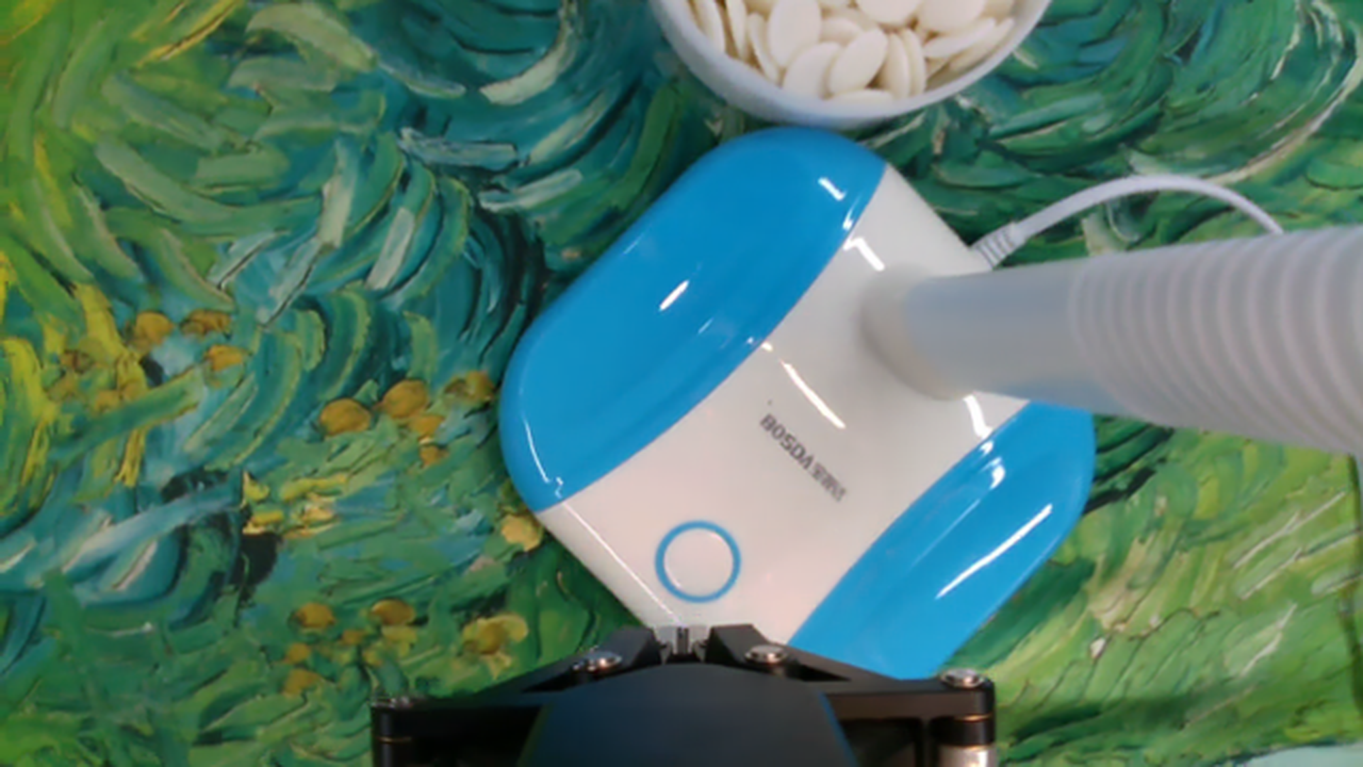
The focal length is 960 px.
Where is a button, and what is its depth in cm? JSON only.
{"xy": [697, 565], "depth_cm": 30.4}
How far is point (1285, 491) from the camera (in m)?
0.341
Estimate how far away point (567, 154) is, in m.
0.313
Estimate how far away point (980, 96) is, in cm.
31.9
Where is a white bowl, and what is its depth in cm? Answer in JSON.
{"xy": [733, 62], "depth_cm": 27.3}
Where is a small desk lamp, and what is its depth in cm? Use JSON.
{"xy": [769, 405], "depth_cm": 30.1}
